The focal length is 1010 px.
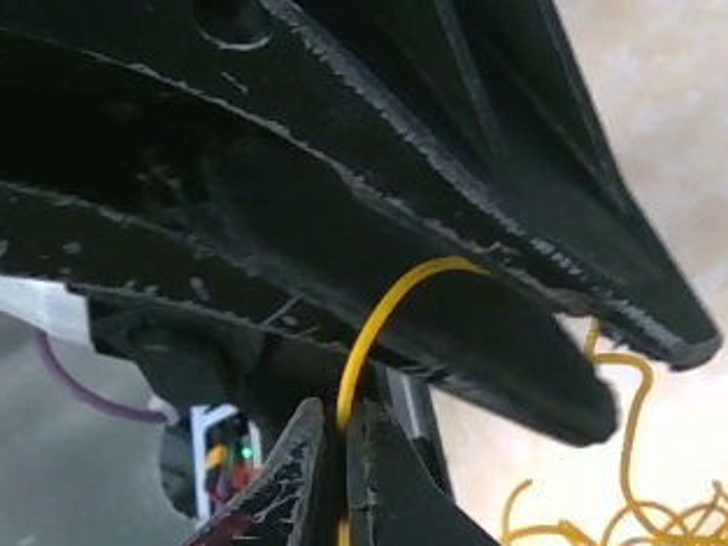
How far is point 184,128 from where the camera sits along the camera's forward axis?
15.1 centimetres

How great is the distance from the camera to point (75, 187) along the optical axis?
0.14 metres

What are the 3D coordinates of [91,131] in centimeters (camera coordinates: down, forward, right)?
(-2.0, 14.5, -3.9)

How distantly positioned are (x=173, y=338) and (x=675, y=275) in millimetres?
266

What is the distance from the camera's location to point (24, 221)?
138 millimetres

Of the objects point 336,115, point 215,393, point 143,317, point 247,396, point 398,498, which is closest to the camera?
point 398,498

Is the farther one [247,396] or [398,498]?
[247,396]

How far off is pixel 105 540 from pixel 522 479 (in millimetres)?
239

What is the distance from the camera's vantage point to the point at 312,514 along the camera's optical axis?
0.323ft

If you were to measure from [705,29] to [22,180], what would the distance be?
40.2 centimetres

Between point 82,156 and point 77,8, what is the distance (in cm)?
3.2

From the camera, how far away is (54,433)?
59.5cm

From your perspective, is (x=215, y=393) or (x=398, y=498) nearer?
(x=398, y=498)

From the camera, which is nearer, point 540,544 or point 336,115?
point 336,115

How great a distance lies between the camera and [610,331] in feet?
0.46

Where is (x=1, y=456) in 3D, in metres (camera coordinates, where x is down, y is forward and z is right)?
(0.112, 0.613, -0.221)

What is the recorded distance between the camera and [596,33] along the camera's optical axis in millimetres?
503

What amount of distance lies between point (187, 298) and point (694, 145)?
1.118 ft

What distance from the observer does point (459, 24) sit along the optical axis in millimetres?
155

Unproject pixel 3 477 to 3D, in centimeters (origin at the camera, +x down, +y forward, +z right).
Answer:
(12.2, 60.1, -21.5)

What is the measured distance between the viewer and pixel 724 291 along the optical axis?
1.310ft

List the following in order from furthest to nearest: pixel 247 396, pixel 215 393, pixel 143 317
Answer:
pixel 247 396 → pixel 215 393 → pixel 143 317
